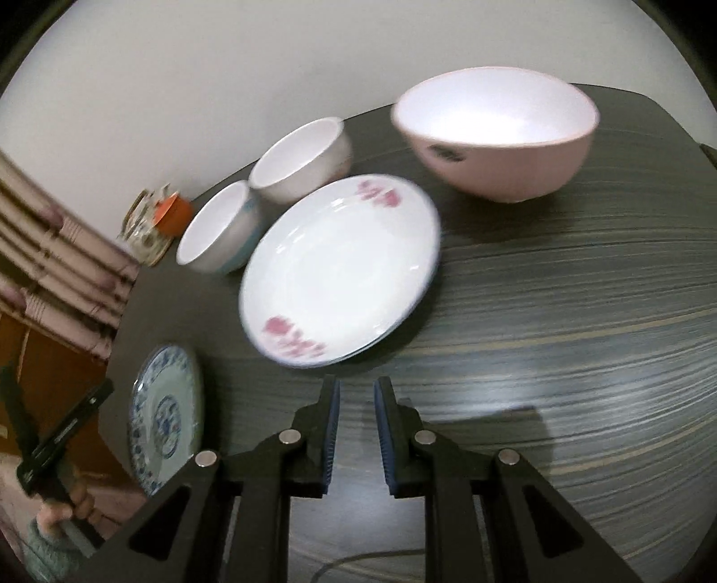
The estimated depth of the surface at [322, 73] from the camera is 30.3 centimeters.
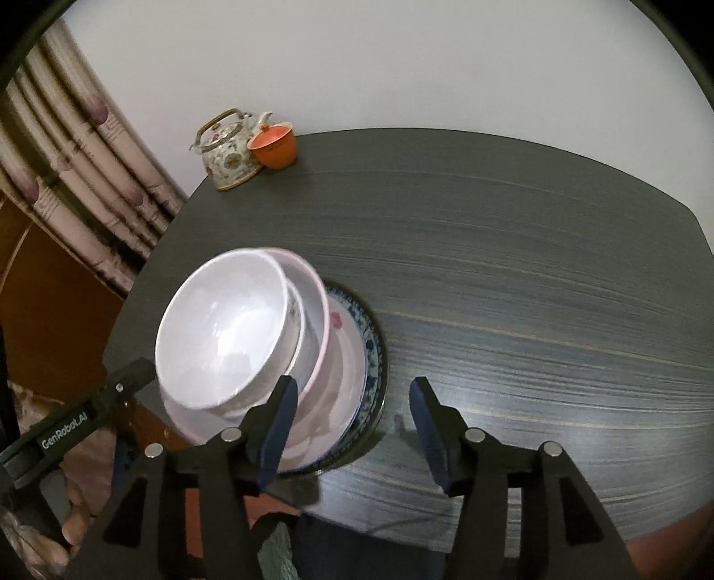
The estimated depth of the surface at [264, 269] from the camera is 17.9 centimeters.
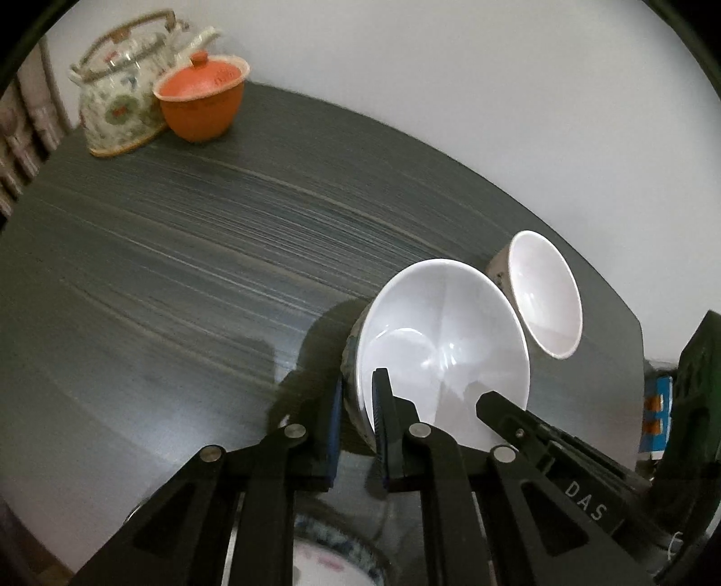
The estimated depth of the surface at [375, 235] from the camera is 23.6 centimeters.
